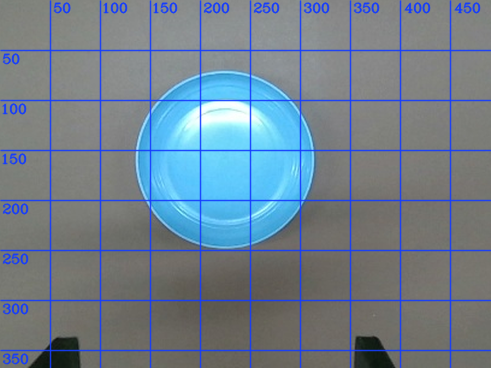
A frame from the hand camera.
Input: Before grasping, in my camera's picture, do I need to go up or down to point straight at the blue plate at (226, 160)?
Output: up
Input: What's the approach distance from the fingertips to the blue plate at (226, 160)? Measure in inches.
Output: 14.8 in
